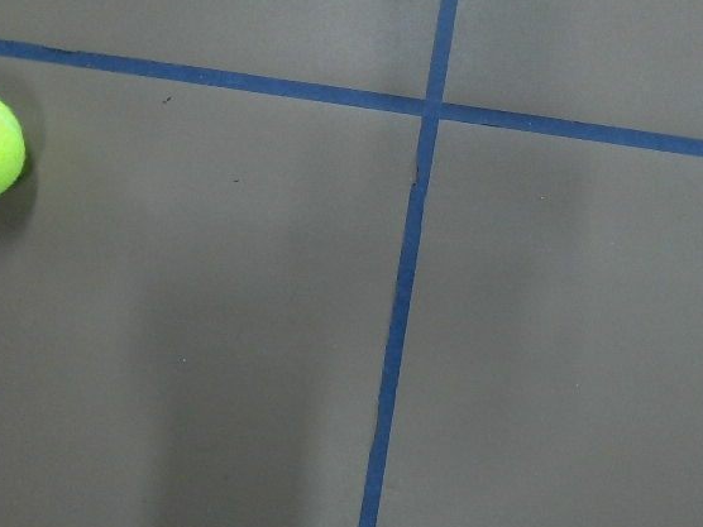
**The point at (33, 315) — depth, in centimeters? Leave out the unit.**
35.8

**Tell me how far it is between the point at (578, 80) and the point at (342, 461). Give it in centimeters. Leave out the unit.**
26.6

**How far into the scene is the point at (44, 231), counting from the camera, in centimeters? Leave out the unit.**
36.0

